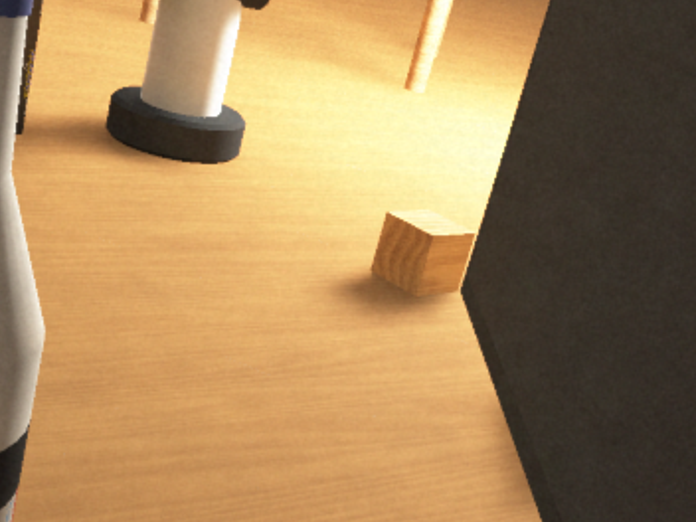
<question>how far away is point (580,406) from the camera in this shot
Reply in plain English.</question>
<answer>Along the camera's viewing axis, point (580,406) is 14.1 inches out.</answer>
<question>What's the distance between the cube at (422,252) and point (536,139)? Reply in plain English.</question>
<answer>From the cube at (422,252) to point (536,139) it is 12.1 inches.</answer>
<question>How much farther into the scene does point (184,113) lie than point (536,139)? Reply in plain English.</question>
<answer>Behind point (536,139), at a greater camera distance, sits point (184,113), by 19.2 inches.</answer>
